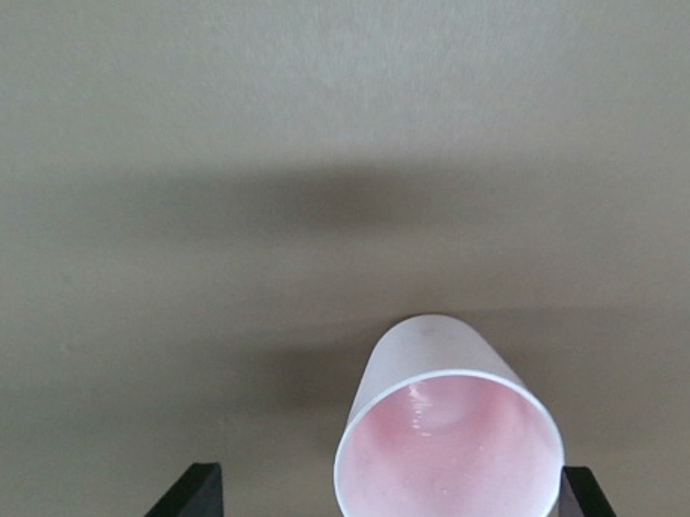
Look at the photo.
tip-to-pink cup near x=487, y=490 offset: right: 3.3 cm, then down: 3.3 cm, then forward: 6.0 cm
